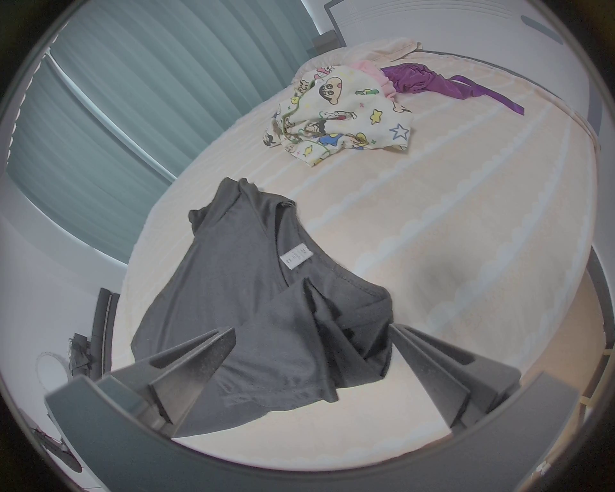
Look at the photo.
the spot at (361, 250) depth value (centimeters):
16.2
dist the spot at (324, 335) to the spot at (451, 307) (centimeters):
10.9
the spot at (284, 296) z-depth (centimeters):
16.7
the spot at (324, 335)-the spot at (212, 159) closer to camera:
spot at (324, 335)
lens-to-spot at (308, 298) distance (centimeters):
15.5
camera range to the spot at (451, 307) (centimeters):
10.3
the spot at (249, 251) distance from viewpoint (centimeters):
22.9
